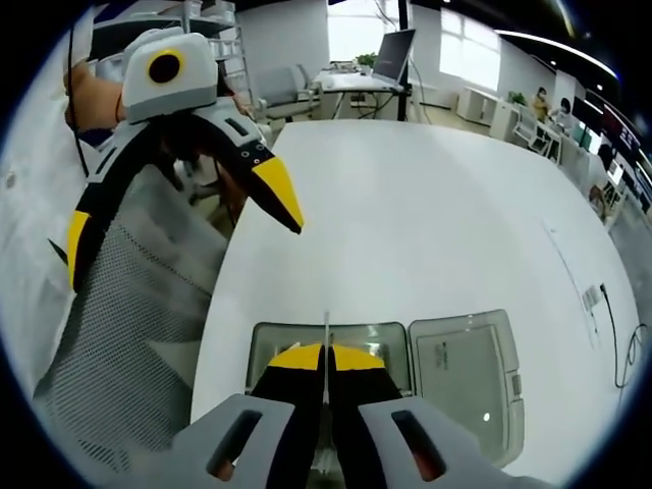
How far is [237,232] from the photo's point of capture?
29.0cm

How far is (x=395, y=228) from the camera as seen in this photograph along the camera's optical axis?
277 mm

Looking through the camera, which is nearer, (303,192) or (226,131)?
(226,131)

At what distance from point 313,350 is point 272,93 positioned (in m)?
2.869

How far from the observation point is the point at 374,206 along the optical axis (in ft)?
1.009

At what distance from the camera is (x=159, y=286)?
0.186 metres

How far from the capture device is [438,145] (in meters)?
0.460

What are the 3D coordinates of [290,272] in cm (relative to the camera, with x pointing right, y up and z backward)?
(-4.1, -2.7, -24.2)

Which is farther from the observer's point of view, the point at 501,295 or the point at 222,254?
the point at 222,254

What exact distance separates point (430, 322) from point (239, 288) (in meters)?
0.201

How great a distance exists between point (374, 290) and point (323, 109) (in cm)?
274.7

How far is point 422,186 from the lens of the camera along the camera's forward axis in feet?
1.106

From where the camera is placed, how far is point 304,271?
24.3cm

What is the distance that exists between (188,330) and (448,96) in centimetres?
541.4

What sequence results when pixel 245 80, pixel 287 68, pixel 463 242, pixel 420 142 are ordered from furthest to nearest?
pixel 245 80, pixel 287 68, pixel 420 142, pixel 463 242

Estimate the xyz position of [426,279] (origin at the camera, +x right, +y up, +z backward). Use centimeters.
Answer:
(11.3, -3.5, -22.4)

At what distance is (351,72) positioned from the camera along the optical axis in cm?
214.4
